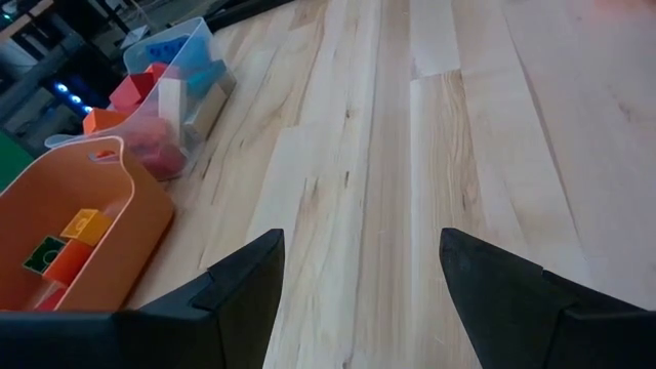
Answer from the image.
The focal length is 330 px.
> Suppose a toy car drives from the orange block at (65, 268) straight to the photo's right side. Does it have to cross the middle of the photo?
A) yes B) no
A)
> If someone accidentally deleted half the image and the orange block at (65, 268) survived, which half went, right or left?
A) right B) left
A)
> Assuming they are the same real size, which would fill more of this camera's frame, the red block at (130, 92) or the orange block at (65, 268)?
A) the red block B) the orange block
B)
